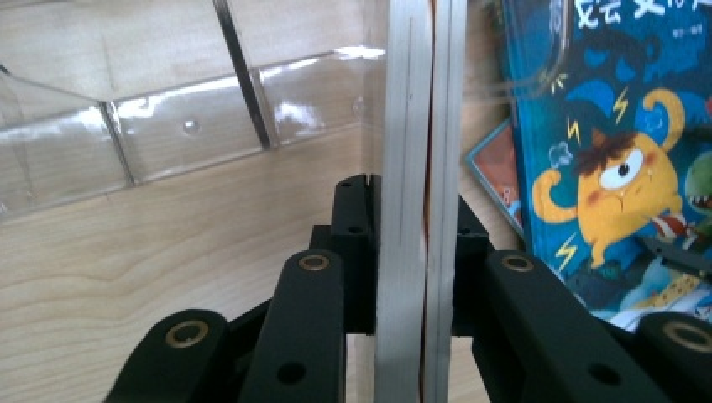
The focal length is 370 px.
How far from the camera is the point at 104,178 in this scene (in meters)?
0.20

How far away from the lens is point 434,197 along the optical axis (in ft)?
0.24

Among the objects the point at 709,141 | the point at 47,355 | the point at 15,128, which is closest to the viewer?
the point at 15,128

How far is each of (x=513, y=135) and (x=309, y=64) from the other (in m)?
0.13

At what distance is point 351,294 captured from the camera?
0.277 feet

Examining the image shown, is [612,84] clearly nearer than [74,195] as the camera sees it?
No

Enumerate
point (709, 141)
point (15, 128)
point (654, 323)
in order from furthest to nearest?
point (709, 141) → point (15, 128) → point (654, 323)

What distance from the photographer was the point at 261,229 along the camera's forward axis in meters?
0.23

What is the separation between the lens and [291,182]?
0.743ft

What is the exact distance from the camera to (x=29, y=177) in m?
0.20

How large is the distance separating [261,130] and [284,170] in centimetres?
2.8

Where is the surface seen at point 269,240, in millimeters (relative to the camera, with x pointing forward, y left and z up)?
(230, 55, -25)

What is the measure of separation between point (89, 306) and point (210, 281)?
7.1 cm

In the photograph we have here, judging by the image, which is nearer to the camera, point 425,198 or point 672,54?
point 425,198

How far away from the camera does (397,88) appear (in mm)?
69

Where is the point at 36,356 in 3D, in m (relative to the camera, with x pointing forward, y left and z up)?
(0.216, 0.191, -0.093)

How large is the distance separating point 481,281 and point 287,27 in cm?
18.7

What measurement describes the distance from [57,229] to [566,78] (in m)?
0.31

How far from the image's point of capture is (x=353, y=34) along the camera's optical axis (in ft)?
0.71

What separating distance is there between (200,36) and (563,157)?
22.8cm

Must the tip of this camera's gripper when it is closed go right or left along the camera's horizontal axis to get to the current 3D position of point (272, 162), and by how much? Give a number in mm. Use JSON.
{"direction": "left", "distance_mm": 60}

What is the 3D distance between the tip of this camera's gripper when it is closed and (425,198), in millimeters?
42

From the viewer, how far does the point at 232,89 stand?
210mm

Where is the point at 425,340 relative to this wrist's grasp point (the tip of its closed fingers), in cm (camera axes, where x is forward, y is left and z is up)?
(-3.9, -0.5, -2.1)

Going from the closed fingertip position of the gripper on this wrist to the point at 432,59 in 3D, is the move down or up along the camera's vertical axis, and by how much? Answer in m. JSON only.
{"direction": "up", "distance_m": 0.035}

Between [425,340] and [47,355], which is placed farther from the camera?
[47,355]

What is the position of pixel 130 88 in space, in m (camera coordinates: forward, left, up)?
(0.199, 0.124, 0.062)
